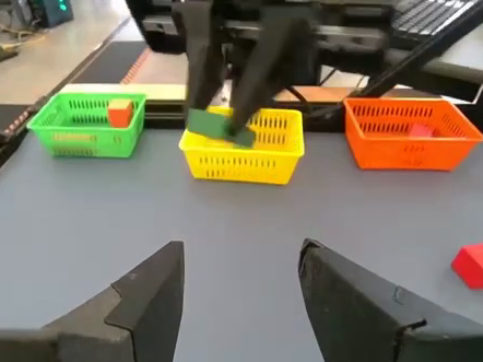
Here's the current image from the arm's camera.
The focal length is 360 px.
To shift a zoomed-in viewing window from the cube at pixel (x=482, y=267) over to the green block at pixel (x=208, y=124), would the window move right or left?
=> left
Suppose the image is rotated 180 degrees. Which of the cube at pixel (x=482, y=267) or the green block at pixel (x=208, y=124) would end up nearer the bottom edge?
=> the green block
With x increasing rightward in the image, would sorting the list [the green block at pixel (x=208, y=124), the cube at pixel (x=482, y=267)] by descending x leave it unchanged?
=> no
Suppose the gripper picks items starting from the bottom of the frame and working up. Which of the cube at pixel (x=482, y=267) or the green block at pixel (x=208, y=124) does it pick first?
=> the cube
